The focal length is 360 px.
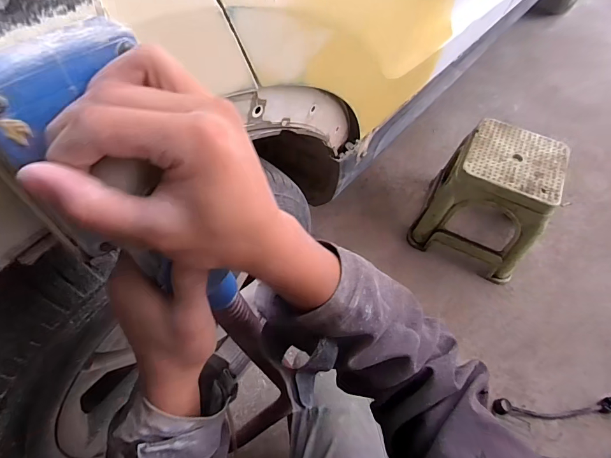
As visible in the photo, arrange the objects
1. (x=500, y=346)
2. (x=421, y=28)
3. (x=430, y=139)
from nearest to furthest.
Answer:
(x=421, y=28), (x=500, y=346), (x=430, y=139)

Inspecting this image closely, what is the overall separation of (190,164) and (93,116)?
3.9cm

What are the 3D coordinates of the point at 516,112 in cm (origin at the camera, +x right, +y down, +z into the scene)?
(86.5, -47.7, 146.7)

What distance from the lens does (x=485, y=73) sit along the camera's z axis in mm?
1546

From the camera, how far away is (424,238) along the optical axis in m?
1.094

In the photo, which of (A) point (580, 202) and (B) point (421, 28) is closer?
(B) point (421, 28)

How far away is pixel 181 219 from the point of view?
0.536 feet

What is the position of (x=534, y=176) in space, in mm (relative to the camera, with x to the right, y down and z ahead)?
(571, -130, 886)

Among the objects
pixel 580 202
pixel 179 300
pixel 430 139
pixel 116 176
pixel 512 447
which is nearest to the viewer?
pixel 116 176

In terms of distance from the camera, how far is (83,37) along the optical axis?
0.571ft

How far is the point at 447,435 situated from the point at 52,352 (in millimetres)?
383

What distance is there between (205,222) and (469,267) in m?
1.061

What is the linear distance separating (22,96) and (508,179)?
95.5cm

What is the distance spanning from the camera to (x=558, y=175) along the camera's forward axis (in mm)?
895

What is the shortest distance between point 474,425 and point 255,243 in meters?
0.238

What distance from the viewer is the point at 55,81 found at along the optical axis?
17.1 centimetres

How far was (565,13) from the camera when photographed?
1.838 meters

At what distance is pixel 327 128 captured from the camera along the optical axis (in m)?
0.566

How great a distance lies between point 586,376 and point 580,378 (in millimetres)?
14

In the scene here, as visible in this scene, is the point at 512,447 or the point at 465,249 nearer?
the point at 512,447

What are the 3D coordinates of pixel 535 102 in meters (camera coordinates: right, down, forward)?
(0.913, -0.502, 1.419)

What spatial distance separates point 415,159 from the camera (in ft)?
4.425

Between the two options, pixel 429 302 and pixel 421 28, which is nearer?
pixel 421 28
